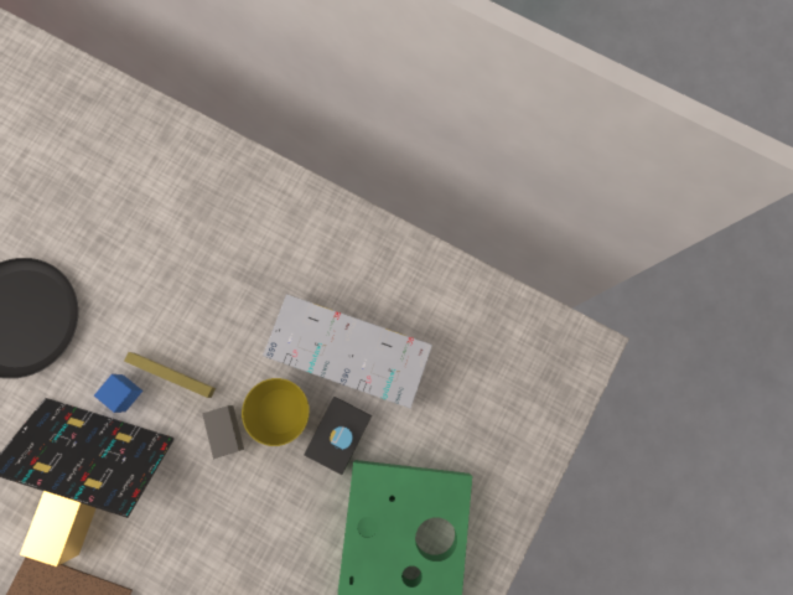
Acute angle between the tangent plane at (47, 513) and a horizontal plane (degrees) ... 0
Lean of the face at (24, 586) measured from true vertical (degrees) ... 78
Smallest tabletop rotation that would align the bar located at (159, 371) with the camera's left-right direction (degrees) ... 23
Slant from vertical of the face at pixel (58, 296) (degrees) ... 89
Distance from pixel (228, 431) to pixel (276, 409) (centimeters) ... 6
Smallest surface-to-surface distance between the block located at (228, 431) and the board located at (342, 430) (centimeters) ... 8
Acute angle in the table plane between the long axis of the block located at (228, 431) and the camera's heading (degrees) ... 17
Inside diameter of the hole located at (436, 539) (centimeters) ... 5
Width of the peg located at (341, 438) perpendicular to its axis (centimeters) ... 3
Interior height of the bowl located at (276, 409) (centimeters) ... 3
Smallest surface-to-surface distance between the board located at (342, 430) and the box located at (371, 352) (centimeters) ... 2
